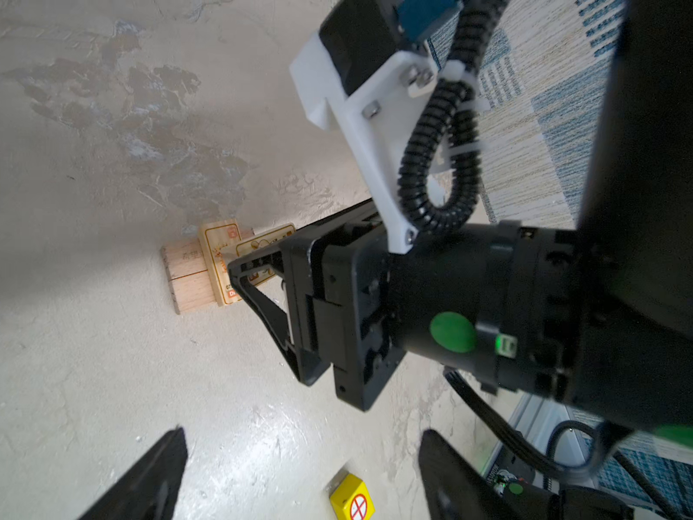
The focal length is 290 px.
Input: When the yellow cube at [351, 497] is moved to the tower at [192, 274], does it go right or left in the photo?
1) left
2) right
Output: 1)
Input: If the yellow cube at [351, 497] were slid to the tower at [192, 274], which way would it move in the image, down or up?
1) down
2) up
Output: 2)
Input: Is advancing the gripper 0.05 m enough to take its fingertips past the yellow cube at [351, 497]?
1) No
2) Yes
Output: 1)
